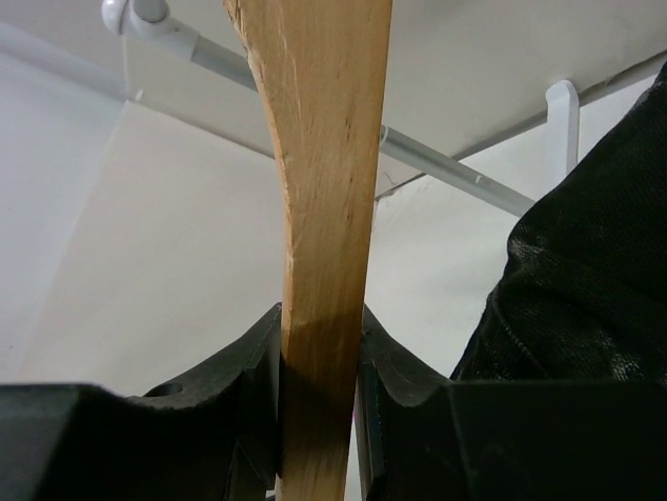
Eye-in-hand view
Tell me how far it is between the spot at pixel (219, 486) and the spot at pixel (423, 35). Answer in centimetres.
Looks like 55.8 centimeters.
For the log: distance between the spot at pixel (148, 158) and the spot at pixel (599, 103)? Answer in centimetres.
Best guess: 75.6 centimeters.
Please report the distance between the lens and the spot at pixel (390, 302). Answer in centimetres.
Close to 79.7 centimeters.
How far away does the spot at pixel (407, 201) sit from the point where this was shot? Answer in centimetres.
Maybe 86.1 centimeters.
Need the closer of the spot at pixel (173, 364) and the spot at pixel (219, 486) to the camera.
The closer one is the spot at pixel (219, 486).
